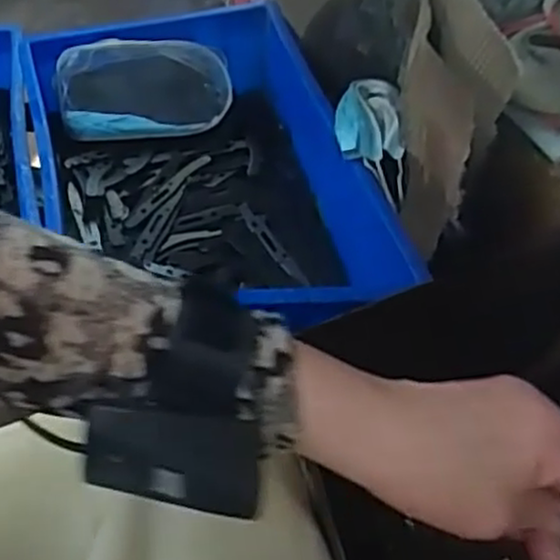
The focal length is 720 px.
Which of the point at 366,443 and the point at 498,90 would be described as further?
the point at 498,90

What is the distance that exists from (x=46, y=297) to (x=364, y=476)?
150 millimetres

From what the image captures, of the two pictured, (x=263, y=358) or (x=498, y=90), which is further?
(x=498, y=90)

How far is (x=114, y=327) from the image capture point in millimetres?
302

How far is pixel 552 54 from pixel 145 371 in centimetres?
38.5

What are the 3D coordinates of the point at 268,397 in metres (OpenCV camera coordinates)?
(-0.007, 0.046, 0.312)

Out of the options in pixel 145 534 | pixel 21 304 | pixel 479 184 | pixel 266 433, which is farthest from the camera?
pixel 479 184

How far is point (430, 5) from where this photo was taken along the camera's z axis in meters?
0.534

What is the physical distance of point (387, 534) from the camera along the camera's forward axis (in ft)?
1.895

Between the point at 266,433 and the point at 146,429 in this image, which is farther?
the point at 266,433

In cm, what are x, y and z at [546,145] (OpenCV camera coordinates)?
(17.8, -9.6, 53.8)

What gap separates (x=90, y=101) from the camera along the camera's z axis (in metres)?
0.794

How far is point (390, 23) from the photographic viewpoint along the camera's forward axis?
653mm

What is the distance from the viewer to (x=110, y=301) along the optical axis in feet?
0.995

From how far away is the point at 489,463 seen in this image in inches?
12.75

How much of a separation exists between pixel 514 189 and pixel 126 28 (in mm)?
437

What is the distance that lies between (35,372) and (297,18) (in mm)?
585

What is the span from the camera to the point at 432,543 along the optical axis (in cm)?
56.8

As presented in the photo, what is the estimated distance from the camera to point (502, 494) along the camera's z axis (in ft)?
1.078

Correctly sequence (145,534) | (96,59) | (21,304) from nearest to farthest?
(21,304) → (145,534) → (96,59)

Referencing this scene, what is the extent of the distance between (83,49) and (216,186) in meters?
0.217

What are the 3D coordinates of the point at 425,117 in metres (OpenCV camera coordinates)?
(0.101, -0.118, 0.541)

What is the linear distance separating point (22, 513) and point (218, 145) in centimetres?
51.2
